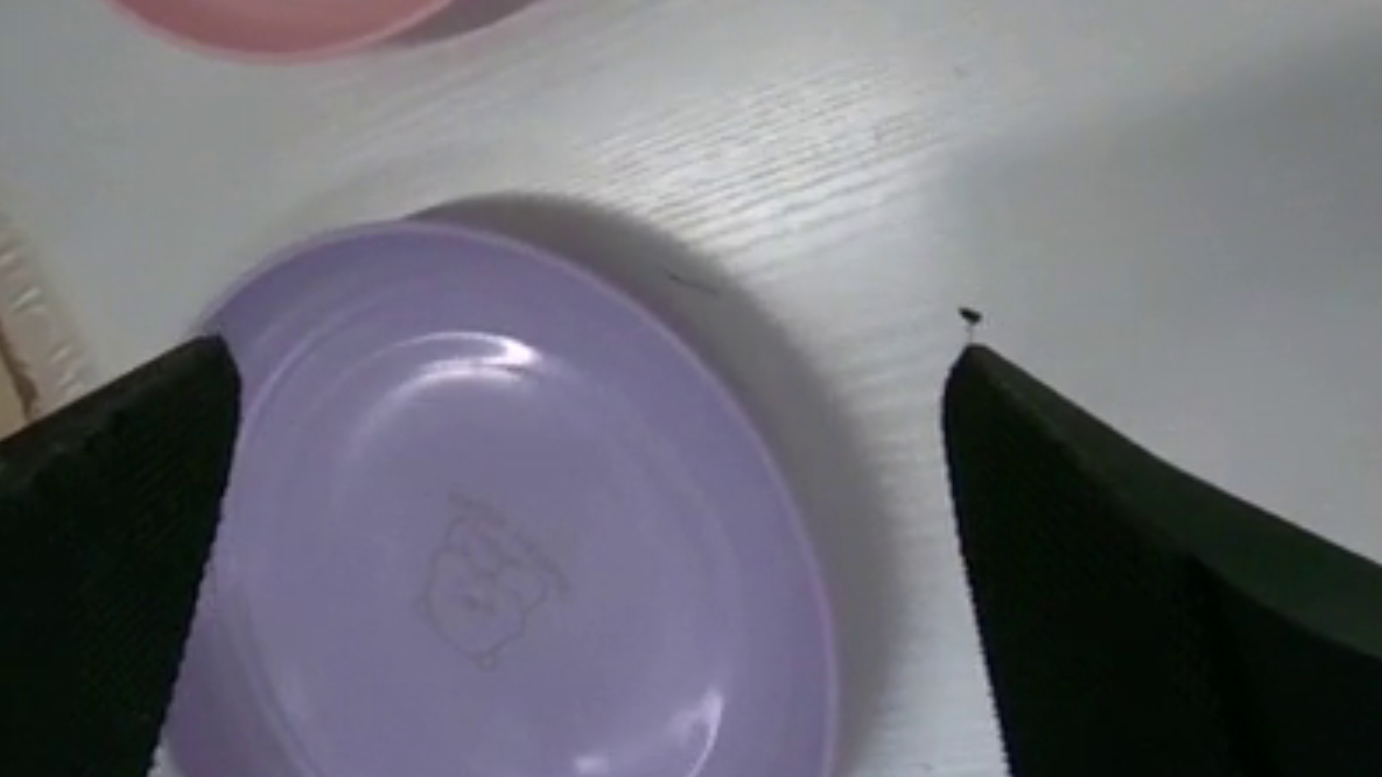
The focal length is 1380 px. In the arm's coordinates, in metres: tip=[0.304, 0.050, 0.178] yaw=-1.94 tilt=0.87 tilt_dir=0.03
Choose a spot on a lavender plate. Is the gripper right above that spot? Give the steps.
Lavender plate: pixel (505, 705)
Spot straight below the gripper: (937, 224)
Offset right in the image: about -0.108 m
Offset up in the image: about -0.129 m
Image right, in the arm's axes = (cos(yaw), sin(yaw)) = (cos(-1.94), sin(-1.94)) = (-0.361, -0.933)
Image up, in the arm's axes = (-sin(yaw), cos(yaw)) = (0.933, -0.361)
Move = offset right * image right + offset up * image up = -0.108 * (-0.361, -0.933) + (-0.129) * (0.933, -0.361) = (-0.081, 0.147) m
Goal = tip + move = (0.304, 0.050) + (-0.081, 0.147) = (0.223, 0.197) m
Distance to move = sqrt((-0.081)^2 + 0.147^2) = 0.168 m
Lined up (within 0.02 m)? 0.168 >= 0.02, so no
